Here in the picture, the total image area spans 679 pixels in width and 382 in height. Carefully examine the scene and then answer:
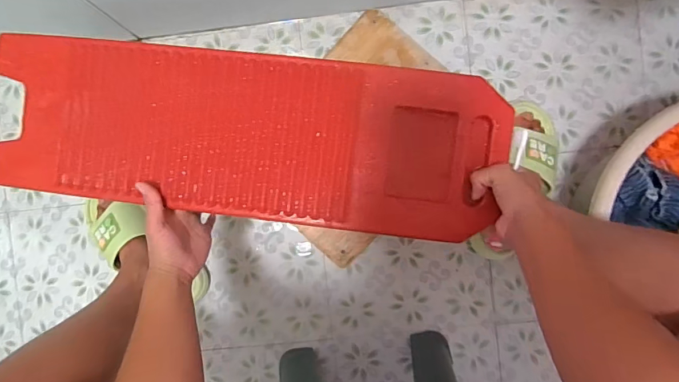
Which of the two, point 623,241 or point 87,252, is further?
point 87,252

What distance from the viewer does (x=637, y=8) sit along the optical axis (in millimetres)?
760

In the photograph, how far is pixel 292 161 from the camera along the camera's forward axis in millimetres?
468

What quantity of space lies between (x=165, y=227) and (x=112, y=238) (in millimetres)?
277

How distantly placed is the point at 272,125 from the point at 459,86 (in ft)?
0.73

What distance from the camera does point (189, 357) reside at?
40.2cm

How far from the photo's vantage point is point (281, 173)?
1.540ft

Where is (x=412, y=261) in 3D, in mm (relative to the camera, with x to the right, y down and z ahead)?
(134, 132, 755)

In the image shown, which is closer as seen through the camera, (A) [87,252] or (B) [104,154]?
(B) [104,154]

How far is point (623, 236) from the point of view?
0.46 metres

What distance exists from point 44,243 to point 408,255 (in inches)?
27.53

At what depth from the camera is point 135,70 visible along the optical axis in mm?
472

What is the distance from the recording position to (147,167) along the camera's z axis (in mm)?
475

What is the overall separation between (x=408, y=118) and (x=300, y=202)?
0.16 meters

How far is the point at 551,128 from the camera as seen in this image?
2.390ft

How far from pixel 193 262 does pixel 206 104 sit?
196mm

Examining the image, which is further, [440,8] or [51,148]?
[440,8]

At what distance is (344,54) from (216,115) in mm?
174

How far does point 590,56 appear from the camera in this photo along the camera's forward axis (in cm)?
75.9

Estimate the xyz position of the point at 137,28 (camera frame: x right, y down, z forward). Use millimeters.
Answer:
(-374, -300, 717)

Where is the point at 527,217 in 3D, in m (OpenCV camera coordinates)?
(0.187, 0.027, 0.415)
